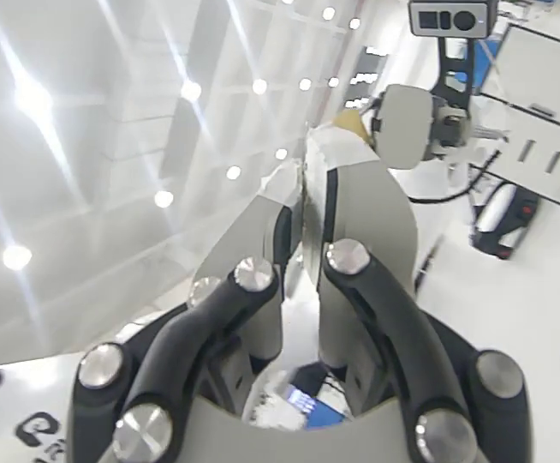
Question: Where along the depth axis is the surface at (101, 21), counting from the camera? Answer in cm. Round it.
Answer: Roughly 377 cm

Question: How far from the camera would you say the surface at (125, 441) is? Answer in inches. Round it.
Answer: Roughly 3 in

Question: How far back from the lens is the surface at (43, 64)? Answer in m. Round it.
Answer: Roughly 3.49 m

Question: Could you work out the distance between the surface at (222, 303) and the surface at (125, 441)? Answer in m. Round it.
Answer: Roughly 0.03 m

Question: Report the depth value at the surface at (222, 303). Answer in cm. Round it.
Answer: Roughly 9 cm

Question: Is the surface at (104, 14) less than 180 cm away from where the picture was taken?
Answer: No

